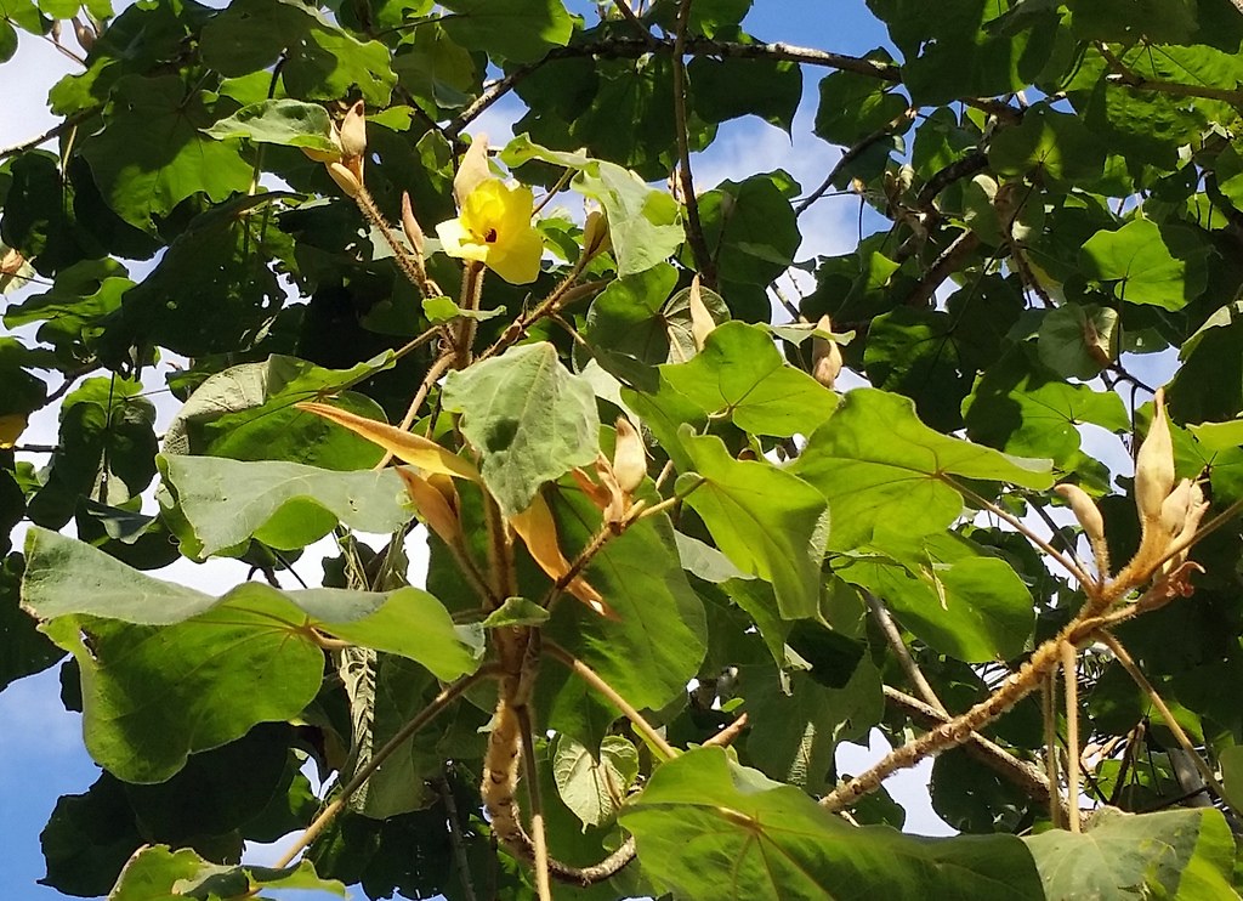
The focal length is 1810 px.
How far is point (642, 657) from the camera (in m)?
0.80
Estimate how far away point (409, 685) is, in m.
0.90
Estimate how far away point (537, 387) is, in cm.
72.5
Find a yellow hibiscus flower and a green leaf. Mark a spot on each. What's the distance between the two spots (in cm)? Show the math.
Yellow hibiscus flower: pixel (497, 231), depth ~ 84.6 cm
Green leaf: pixel (208, 651), depth ~ 77.4 cm
Offset in the image plane ~ 22.2 cm
Depth offset = 84.6 - 77.4 = 7.2 cm
Straight-line distance = sqrt(offset in the image plane**2 + depth offset**2) = sqrt(22.2**2 + 7.2**2) = 23.3 cm
